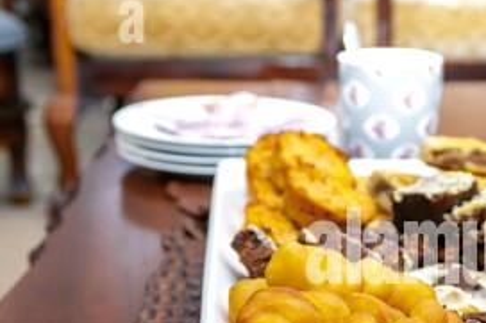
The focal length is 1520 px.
Distance of the white ceramic mug at (388, 100) from the lens? Tell me briefly.
Roughly 119.9 centimetres from the viewpoint.
Is the stack of white plates at (208, 129) nearer to the camera than point (433, 243), or the other way round? Tell me briefly.
point (433, 243)
Which object lies further away from the lens, point (343, 313) or point (469, 243)? Tell me briefly.
Point (469, 243), by depth.
Let me know the depth of point (261, 197). Tell me briefly.
About 103.9 centimetres from the camera.
how far is it the stack of white plates at (208, 129) to the white ceramic mug at (388, 100)
Tell me briefly.
~15.1 centimetres
